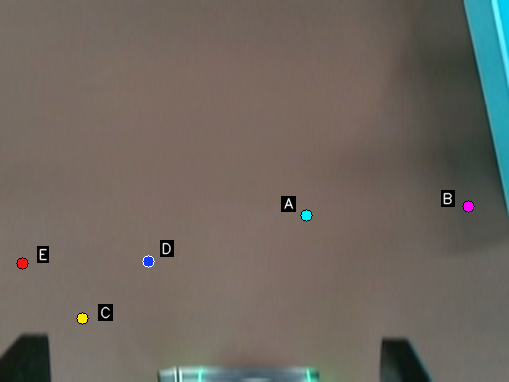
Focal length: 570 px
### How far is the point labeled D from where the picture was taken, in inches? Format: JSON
{"result_in": 25.1}

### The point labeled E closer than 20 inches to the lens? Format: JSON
{"result": false}

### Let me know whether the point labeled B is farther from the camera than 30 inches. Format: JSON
{"result": false}

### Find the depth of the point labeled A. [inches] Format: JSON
{"result_in": 24.1}

